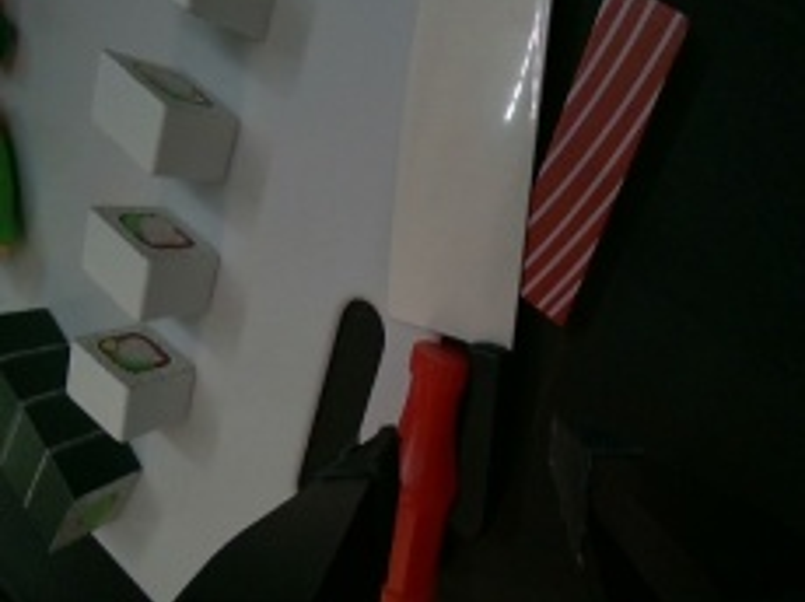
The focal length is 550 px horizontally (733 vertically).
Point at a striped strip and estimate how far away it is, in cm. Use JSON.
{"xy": [603, 152], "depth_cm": 16.3}
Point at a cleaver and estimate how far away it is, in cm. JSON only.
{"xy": [449, 355], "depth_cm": 18.8}
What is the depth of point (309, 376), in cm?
22.8
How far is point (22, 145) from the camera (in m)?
0.278
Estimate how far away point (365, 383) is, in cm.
21.8
